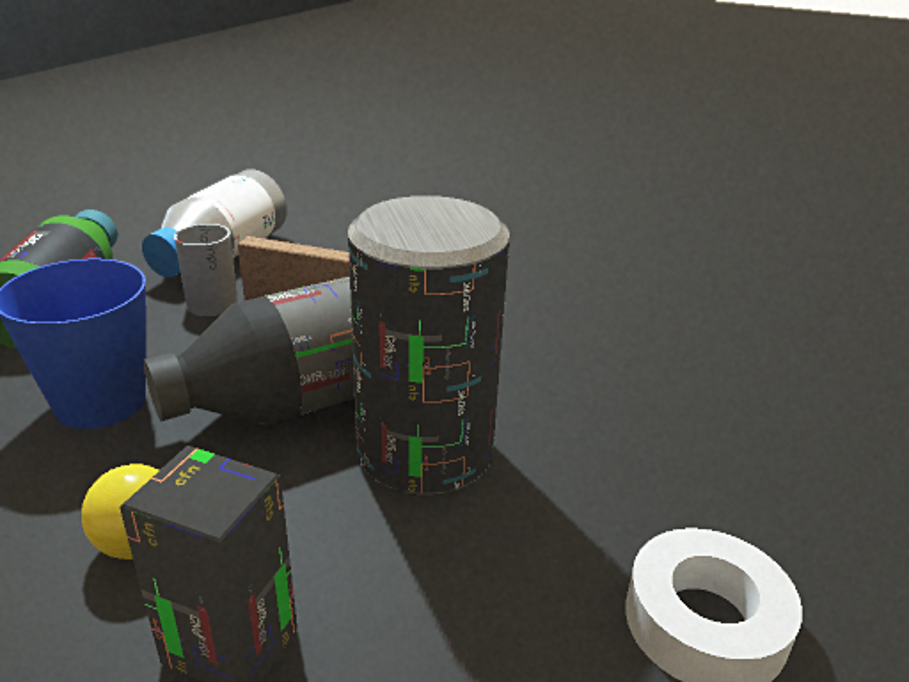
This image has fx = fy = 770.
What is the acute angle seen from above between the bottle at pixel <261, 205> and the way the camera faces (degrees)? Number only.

22

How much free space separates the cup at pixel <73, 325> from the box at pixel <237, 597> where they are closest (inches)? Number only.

5

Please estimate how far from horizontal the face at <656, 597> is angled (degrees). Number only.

0

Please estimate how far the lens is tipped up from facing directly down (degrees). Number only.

58

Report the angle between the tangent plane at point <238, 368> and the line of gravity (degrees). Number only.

28

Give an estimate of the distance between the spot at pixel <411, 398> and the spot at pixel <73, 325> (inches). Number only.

6

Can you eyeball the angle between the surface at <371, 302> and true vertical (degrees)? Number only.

0

